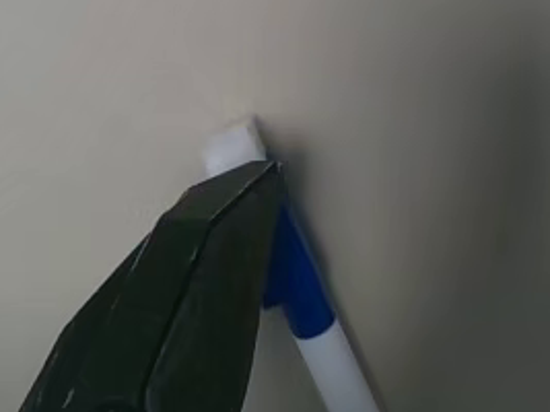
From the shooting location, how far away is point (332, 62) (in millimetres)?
136

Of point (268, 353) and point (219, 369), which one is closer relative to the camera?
point (219, 369)

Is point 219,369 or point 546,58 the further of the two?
point 546,58

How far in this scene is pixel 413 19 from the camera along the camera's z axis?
0.436 ft

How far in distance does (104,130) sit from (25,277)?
31 millimetres

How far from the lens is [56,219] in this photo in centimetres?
14.6

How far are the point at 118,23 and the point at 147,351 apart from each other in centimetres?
6.6

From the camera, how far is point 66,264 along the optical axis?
0.15 meters

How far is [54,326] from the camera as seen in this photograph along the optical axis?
0.510ft

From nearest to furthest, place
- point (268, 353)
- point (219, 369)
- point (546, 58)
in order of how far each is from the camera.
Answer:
point (219, 369), point (546, 58), point (268, 353)

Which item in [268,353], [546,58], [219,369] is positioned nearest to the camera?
[219,369]

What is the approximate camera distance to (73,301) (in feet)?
0.50

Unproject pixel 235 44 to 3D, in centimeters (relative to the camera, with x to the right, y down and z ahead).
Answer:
(-0.6, -2.7, 13.4)

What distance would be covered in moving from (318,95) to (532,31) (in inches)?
1.53

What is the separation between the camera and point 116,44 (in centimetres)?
13.3

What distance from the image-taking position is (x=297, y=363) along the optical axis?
16.2 cm

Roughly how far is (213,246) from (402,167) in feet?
0.18

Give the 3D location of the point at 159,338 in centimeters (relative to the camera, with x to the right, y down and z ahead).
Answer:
(-1.1, 1.3, 8.5)

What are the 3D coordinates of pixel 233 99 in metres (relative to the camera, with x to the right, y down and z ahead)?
(-0.007, -0.018, 0.138)

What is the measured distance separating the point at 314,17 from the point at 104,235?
0.05m

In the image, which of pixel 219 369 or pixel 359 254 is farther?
pixel 359 254

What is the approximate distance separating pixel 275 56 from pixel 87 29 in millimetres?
30

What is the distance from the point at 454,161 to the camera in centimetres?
14.4
